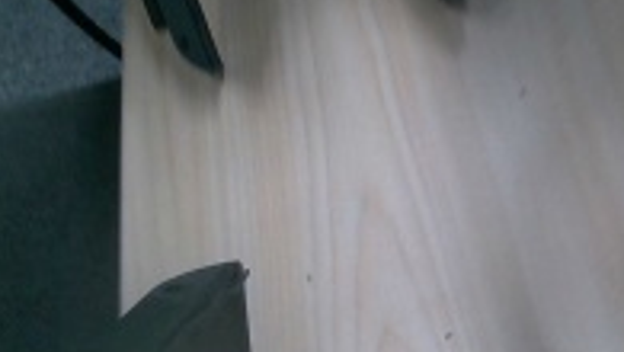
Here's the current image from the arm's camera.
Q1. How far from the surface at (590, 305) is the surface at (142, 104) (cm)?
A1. roughly 15.4 centimeters

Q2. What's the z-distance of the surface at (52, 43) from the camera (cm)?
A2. roughly 128.6 centimeters

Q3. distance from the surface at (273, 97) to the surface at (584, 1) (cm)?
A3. roughly 10.7 centimeters

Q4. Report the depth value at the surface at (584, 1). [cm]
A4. roughly 22.6 centimeters

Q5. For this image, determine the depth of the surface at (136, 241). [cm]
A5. roughly 21.1 centimeters

